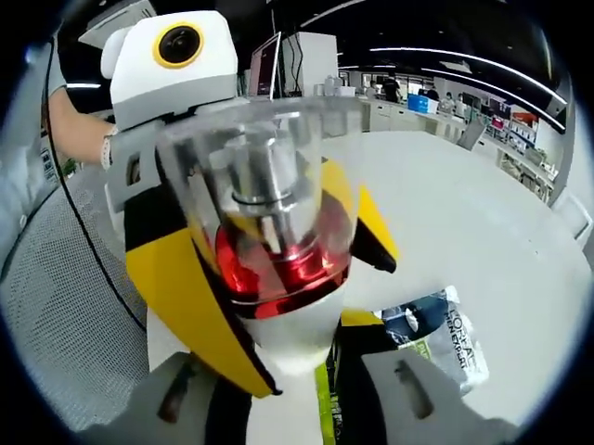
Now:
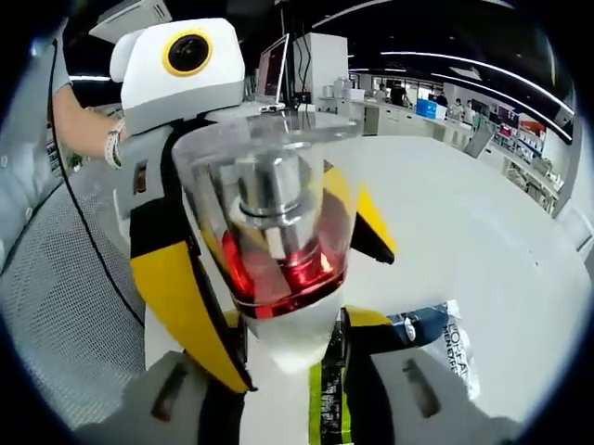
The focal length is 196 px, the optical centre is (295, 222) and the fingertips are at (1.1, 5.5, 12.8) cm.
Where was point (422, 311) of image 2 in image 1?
[422, 300]
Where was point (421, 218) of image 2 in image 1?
[420, 211]
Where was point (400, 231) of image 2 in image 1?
[400, 230]
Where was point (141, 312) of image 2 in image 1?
[143, 317]
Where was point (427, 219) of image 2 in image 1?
[425, 212]
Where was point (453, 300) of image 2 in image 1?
[451, 286]
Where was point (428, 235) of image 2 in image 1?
[426, 227]
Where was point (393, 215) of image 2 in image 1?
[392, 210]
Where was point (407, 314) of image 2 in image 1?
[407, 305]
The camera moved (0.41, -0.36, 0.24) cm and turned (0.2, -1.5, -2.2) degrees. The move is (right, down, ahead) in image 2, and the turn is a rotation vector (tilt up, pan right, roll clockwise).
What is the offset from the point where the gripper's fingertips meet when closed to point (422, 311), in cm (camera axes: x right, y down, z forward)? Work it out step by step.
In image 1: (422, 300)
Lens distortion: too large to triangulate
Depth by eye ≈ 14.7 cm
Right of the camera ≈ 12.5 cm
Down from the camera ≈ 8.7 cm
Offset = (right, down, depth) − fingertips = (12.5, 8.7, 14.7) − (1.1, 5.5, 12.8) = (11.4, 3.2, 1.9) cm
Between the fingers? no
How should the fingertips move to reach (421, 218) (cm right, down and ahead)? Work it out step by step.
In image 1: (420, 211)
Lens distortion: too large to triangulate
Depth by eye ≈ 26.6 cm
Right of the camera ≈ 20.3 cm
Down from the camera ≈ -0.6 cm
Offset = (right, down, depth) − fingertips = (20.3, -0.6, 26.6) − (1.1, 5.5, 12.8) = (19.2, -6.1, 13.8) cm
Between the fingers? no
